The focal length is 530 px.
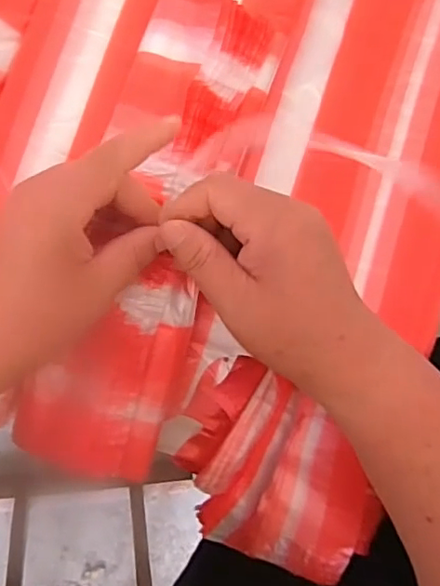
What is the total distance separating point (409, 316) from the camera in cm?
37.8

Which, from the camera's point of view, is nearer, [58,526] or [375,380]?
[375,380]

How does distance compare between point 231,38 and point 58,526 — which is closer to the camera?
point 231,38

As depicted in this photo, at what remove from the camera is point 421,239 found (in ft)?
1.241

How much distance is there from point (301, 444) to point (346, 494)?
0.039 meters

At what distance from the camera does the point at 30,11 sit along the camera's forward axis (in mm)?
314

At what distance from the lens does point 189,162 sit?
0.315m

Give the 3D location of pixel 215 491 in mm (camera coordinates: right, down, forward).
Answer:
(-6, 133, 390)

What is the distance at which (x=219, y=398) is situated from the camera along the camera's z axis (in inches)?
15.54

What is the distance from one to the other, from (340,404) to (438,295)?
143 millimetres

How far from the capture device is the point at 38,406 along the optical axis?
330mm

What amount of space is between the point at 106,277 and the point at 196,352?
10.9cm

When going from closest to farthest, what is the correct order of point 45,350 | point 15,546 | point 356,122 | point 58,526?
point 45,350, point 356,122, point 15,546, point 58,526

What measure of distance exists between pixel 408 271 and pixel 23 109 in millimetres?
276

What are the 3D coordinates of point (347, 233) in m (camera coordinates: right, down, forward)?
(0.085, -0.043, 0.375)

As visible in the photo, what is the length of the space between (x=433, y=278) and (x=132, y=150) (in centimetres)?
23.2

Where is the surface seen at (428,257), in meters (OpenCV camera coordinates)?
(0.137, -0.027, 0.379)

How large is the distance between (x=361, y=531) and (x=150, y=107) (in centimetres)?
29.8

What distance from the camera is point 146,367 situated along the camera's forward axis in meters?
0.329

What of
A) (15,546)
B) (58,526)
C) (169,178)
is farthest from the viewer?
(58,526)

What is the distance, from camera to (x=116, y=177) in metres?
0.248

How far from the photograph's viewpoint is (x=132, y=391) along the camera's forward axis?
32.8cm

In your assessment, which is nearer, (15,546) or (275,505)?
(275,505)
